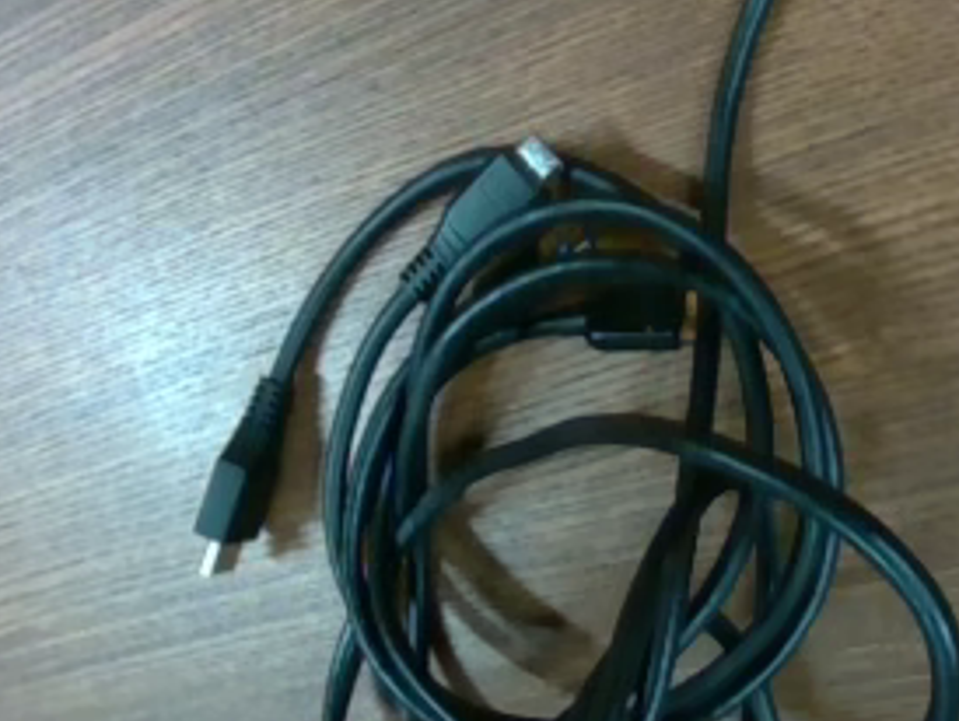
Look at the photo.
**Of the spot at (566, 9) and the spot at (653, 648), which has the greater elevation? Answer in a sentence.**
The one that's higher is the spot at (653, 648).

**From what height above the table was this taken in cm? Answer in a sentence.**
The camera is 25.2 centimeters above the table.

